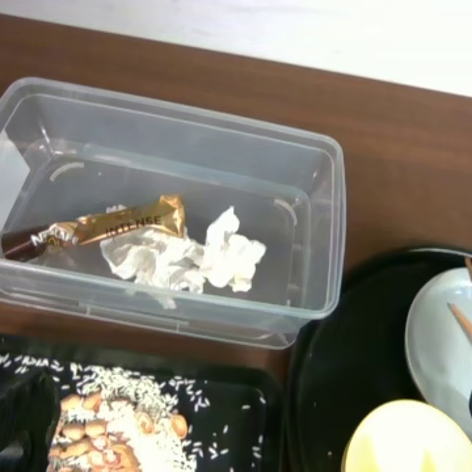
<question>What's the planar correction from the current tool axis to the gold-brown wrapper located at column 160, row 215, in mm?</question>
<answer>102mm to the left and 88mm down</answer>
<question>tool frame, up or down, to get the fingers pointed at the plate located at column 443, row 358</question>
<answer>down</answer>
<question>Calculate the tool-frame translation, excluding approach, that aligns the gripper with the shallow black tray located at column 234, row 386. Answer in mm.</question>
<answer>32mm to the left and 225mm down</answer>
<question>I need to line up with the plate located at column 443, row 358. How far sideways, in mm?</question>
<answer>181mm to the right</answer>
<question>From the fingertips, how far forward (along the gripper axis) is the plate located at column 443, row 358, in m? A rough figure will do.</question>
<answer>0.27m</answer>
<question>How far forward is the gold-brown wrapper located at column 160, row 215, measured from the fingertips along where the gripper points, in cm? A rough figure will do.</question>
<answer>30cm</answer>
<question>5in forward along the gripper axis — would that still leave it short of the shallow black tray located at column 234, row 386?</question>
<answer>yes</answer>
